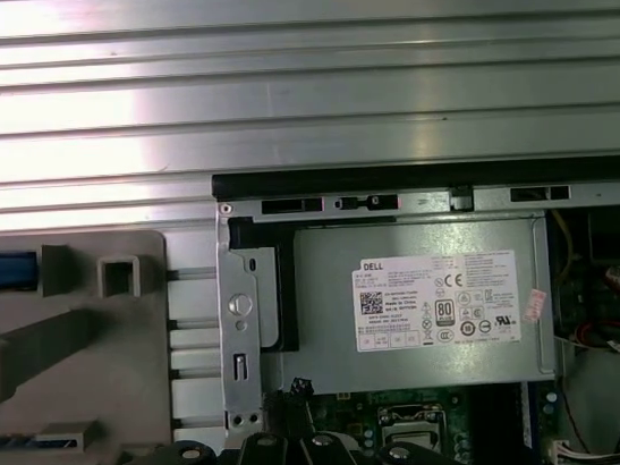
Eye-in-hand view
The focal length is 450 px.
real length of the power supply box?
110 mm

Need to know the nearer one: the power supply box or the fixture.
the power supply box

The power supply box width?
76 mm

